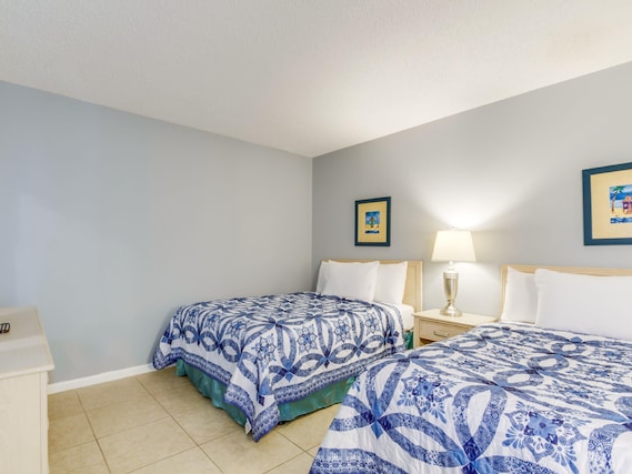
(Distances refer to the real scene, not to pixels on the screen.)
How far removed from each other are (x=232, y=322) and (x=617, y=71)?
10.6 ft

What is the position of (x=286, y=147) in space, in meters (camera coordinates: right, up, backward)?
(-0.38, 1.12, -4.25)

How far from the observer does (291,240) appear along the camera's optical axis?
448 centimetres

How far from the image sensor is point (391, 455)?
1.38 metres

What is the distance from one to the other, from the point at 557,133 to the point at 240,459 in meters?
3.17

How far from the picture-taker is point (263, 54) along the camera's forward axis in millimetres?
2246

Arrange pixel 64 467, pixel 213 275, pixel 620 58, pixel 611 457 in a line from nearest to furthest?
pixel 611 457 → pixel 64 467 → pixel 620 58 → pixel 213 275

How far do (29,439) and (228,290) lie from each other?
101 inches

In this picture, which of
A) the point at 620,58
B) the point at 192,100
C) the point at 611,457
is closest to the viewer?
the point at 611,457

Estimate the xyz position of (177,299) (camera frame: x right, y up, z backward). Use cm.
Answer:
(-140, -63, -340)

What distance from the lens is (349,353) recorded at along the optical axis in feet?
8.84

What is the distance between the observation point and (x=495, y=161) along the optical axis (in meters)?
3.00

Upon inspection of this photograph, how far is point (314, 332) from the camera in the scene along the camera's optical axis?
8.20 ft

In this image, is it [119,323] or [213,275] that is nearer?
[119,323]

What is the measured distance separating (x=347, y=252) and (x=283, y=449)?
8.27 feet

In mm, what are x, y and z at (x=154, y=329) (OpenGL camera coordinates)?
(-1560, -892, -3259)

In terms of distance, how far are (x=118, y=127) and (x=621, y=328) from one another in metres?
4.04

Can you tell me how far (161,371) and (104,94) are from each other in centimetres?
255

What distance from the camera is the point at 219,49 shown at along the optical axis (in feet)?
7.13

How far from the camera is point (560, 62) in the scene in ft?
7.80

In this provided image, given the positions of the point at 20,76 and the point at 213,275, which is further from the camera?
the point at 213,275

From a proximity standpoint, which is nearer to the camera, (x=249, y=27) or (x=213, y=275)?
(x=249, y=27)

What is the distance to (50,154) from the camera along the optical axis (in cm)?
275
